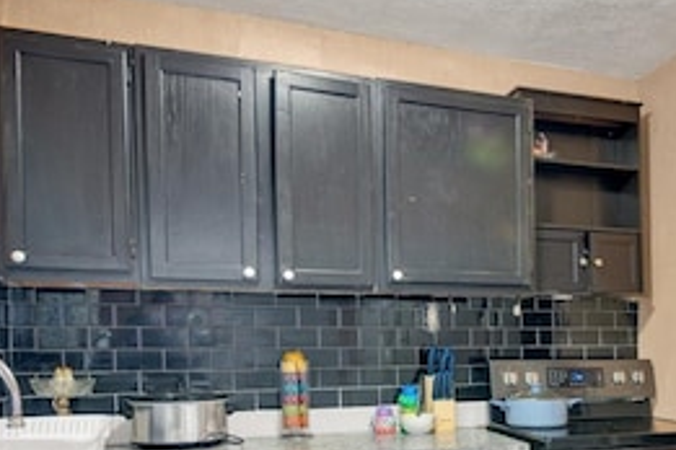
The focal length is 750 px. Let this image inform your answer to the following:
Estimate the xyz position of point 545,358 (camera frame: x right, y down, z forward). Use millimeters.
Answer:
(878, 563, 3073)

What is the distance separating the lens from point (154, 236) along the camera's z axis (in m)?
2.64

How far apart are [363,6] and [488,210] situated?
0.83 m

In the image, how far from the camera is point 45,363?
2777 mm

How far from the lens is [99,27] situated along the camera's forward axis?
9.55 feet

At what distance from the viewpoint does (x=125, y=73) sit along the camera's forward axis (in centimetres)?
269

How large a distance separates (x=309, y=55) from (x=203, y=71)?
47 centimetres

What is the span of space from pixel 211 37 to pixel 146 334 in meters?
1.07

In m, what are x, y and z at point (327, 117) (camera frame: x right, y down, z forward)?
(-0.01, -0.36, 2.78)

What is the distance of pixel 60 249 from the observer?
8.48 ft

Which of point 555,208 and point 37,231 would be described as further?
point 555,208

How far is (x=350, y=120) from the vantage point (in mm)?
2792

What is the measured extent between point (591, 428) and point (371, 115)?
1391mm

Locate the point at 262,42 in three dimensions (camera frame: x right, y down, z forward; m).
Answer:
(-0.23, -0.64, 3.01)

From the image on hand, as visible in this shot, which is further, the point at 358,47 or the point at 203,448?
the point at 358,47

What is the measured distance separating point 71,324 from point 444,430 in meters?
1.33

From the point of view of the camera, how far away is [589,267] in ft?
9.77

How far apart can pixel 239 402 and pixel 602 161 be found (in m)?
1.79

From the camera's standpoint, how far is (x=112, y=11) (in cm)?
293

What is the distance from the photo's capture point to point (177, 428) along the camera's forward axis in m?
2.55
